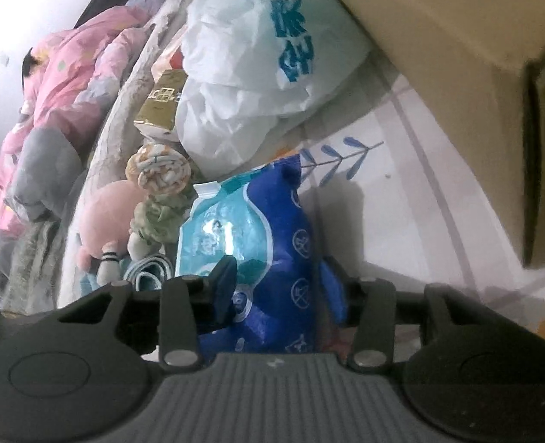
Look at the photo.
- The spot at <243, 213> to the spot at <376, 293>, how far (cm)?
- about 8.1 centimeters
- The spot at <98, 8> to the spot at <265, 189>, how far (cm)?
- about 214.3 centimeters
- The spot at <432, 158> to the spot at <262, 53>, how far (cm)?
- about 11.7 centimeters
- Who's closer to the camera, the spot at <265, 189> or the spot at <376, 293>?
- the spot at <376, 293>
- Compare the depth of the spot at <262, 53> and the spot at <432, 158>; which is closer to the camera?
- the spot at <432, 158>
- So how far away from us is the spot at <98, 8> in this picture (cm)?
- about 146.5 centimeters
